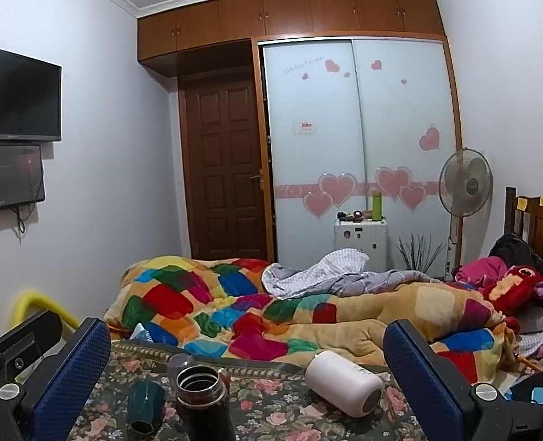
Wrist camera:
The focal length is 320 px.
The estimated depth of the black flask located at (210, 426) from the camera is 0.320 meters.
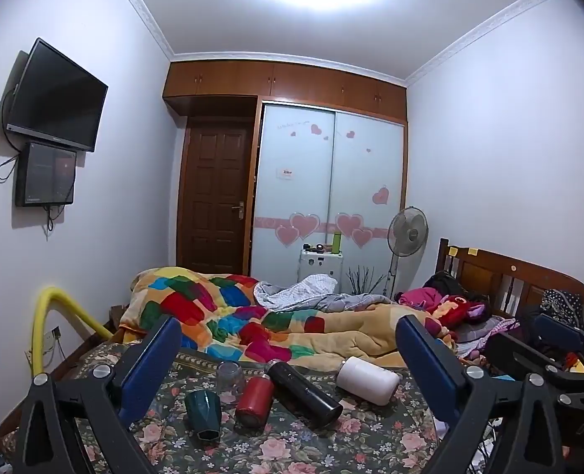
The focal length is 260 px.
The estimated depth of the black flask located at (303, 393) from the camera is 0.452 meters.
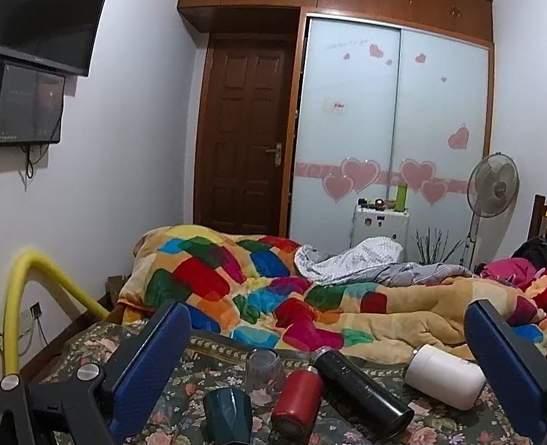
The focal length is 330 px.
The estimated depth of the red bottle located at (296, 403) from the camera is 0.427 meters.
